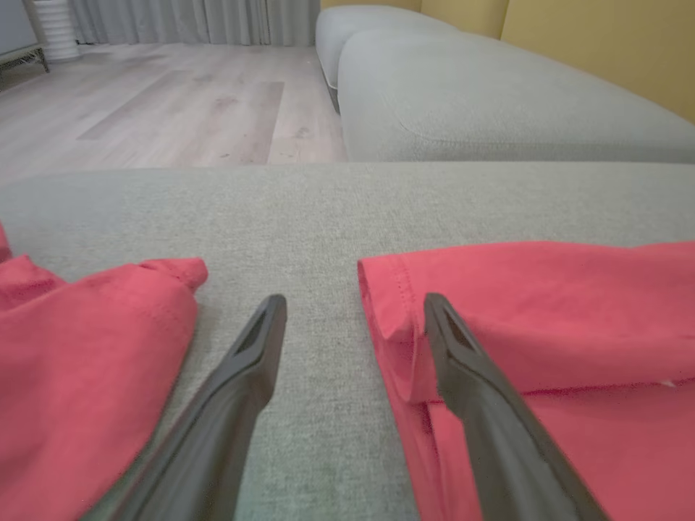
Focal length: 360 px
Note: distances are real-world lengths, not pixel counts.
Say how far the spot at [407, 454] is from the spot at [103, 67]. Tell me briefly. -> approx 2926 mm
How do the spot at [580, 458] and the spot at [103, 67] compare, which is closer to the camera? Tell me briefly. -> The spot at [580, 458] is the nearer one.
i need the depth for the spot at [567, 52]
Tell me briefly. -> I'd say 983 mm.
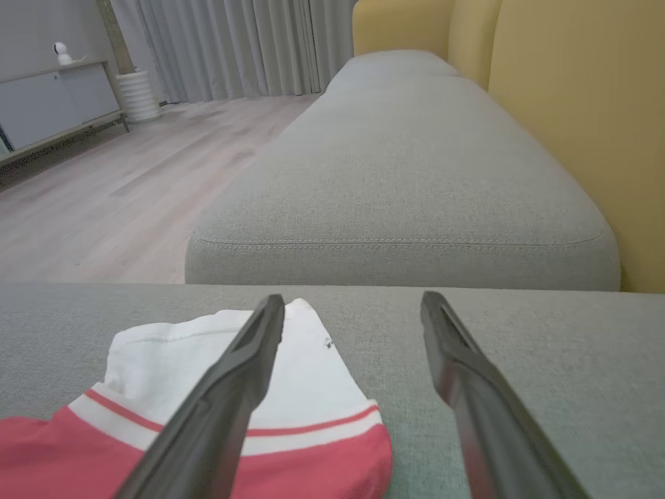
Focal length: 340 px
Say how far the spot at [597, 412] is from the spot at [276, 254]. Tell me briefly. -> approx 344 mm
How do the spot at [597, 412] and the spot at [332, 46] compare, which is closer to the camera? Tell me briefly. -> The spot at [597, 412] is the nearer one.
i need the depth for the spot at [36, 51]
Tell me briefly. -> I'd say 2253 mm.
